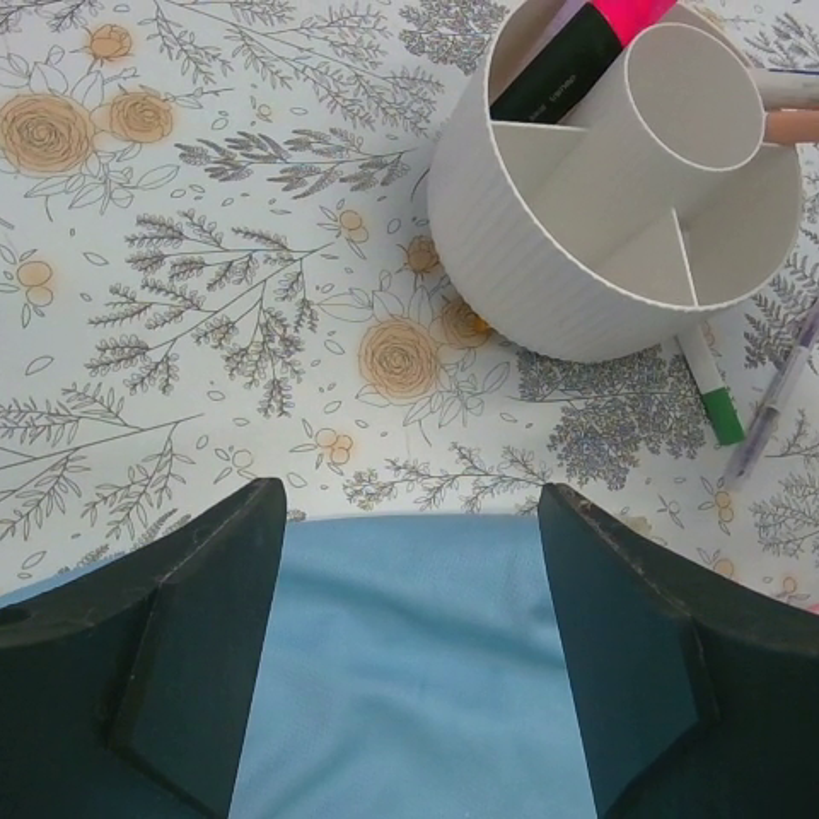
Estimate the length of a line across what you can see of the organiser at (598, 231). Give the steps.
True span ≈ 13.6 cm
Edges: (439, 249), (755, 91)
Span in the image = √((755 - 439)² + (249 - 91)²) = 353 px
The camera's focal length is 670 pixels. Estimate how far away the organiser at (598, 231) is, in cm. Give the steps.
Distance from the camera = focal length × true span / span in the image = 670 × 13.6 / 353 = 25.8 cm
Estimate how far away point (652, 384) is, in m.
0.353
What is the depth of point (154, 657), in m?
0.079
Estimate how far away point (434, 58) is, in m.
0.357
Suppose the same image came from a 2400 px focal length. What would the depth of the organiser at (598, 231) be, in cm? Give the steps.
Distance from the camera = focal length × true span / span in the image = 2400 × 13.6 / 353 = 92.5 cm
